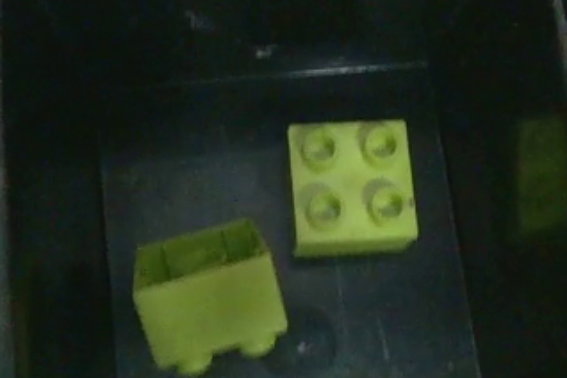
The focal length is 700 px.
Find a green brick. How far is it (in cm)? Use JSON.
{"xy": [352, 177], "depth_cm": 17.9}
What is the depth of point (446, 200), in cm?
20.1
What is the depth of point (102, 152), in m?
0.19
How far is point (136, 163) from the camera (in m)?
0.19
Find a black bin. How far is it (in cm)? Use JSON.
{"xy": [141, 38], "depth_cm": 17.0}
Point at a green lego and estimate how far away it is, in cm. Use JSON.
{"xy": [205, 287], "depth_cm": 15.5}
